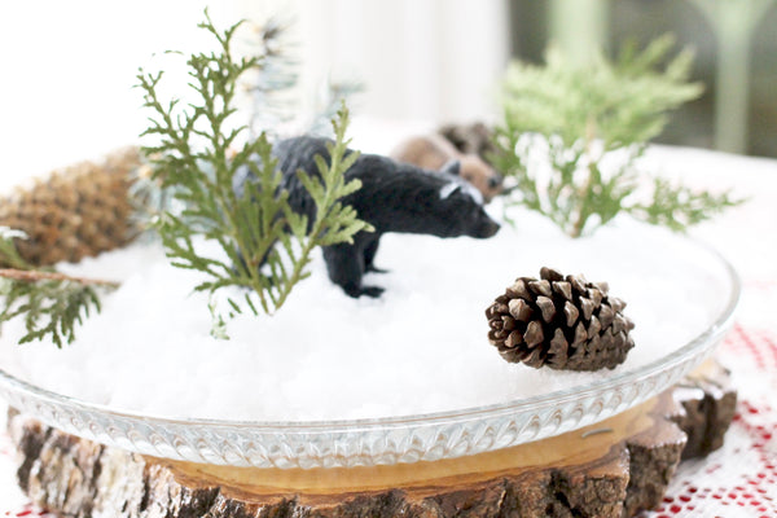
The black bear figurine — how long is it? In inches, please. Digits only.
4.4
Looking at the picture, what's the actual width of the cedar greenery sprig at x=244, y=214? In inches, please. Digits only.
3.2
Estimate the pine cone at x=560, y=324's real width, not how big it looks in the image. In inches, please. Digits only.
1.4
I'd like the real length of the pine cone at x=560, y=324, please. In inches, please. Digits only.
2.1
